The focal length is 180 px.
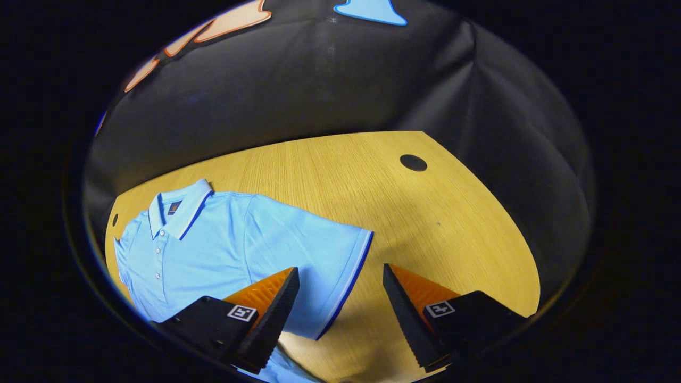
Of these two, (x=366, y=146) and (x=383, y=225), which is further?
(x=366, y=146)

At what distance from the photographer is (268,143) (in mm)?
333

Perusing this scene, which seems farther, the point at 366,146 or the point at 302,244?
the point at 366,146

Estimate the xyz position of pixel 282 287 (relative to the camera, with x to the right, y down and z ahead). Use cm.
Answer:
(-4.2, 7.5, 10.1)

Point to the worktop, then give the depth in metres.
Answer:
[452, 223], 0.192 metres

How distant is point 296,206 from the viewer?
0.207m

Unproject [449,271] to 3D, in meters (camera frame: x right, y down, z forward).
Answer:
(0.124, 0.098, 0.146)

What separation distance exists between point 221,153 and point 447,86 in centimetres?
65.3

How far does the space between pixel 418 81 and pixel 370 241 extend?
449 millimetres

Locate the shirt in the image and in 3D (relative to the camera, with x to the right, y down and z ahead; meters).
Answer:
(213, 250), at (-0.151, 0.073, 0.149)

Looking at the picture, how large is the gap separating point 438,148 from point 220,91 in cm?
46.9

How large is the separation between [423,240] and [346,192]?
12.1 centimetres

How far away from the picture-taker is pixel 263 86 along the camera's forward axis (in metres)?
0.224

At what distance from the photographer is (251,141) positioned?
311mm

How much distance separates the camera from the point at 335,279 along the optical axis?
0.146 metres

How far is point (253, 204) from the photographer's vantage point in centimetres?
20.5

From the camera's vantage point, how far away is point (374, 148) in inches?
12.04

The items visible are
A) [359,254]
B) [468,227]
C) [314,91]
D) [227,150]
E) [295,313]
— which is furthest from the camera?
[227,150]

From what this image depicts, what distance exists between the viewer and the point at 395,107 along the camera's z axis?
1.193ft
